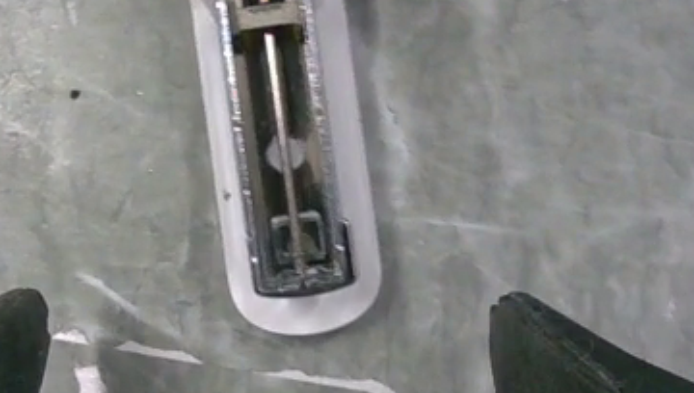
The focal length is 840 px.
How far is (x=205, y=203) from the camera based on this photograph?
17.0cm

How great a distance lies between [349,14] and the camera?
17.3 cm

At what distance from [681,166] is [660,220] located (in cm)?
1.2

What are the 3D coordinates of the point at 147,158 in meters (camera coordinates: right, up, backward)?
(-0.041, 0.008, -0.171)

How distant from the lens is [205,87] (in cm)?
17.0

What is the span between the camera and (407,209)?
171mm

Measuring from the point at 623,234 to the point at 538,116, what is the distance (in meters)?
0.03

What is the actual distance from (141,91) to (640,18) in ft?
0.34

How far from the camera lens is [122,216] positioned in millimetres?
170

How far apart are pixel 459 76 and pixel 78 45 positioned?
0.259 feet

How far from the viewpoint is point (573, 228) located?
0.564ft

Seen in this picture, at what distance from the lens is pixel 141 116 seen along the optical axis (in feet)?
0.56

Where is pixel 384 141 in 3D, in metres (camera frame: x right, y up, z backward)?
(0.007, 0.011, -0.171)

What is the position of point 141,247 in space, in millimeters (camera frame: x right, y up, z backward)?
(-42, -10, -170)

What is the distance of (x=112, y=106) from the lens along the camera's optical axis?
0.17m

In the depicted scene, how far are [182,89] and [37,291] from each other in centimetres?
5.0

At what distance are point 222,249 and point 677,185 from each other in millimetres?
93

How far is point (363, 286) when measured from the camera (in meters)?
0.17
